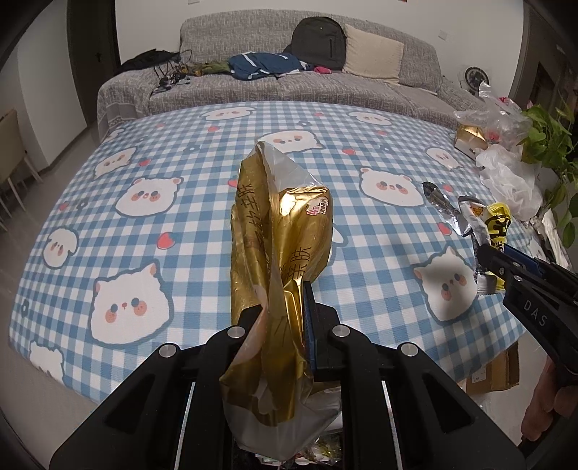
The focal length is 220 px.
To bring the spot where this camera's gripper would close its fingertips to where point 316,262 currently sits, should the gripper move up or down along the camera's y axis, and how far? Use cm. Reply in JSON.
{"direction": "up", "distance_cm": 1.9}

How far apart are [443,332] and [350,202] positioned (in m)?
0.184

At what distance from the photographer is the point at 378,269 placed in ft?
0.676

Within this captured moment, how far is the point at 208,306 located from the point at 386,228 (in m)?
0.206

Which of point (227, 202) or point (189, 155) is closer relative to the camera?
point (227, 202)

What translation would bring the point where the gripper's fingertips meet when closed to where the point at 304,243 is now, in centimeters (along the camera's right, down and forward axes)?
(1.1, -3.1, 0.5)

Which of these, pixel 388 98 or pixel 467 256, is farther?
pixel 388 98

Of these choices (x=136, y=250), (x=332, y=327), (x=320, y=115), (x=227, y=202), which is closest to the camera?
(x=332, y=327)

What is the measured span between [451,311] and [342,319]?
12.6cm

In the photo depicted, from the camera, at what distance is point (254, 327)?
8.1 cm

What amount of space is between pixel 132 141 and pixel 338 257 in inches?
18.49

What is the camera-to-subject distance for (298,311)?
0.329 feet

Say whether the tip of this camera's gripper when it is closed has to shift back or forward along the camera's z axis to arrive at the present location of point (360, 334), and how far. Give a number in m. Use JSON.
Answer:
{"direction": "back", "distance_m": 0.055}

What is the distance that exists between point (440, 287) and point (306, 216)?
174 mm

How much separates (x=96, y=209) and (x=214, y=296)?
9.68 inches

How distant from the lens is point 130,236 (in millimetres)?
214

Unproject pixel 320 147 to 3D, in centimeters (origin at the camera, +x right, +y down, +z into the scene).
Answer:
(5.4, -14.7, 34.0)

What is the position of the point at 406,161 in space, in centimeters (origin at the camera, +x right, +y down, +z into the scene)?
(21.5, -13.6, 34.2)

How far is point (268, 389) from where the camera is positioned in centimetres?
7.1

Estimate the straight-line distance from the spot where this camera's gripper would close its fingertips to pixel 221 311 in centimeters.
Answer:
7.5

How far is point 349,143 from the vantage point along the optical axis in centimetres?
35.7

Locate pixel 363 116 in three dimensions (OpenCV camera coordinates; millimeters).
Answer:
(183, -288, 455)

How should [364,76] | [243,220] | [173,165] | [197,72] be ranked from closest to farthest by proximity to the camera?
[243,220] < [173,165] < [197,72] < [364,76]

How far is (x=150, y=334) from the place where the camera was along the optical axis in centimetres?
15.4

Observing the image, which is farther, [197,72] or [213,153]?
[197,72]

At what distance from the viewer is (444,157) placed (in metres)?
0.384

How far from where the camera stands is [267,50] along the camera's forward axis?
1026mm
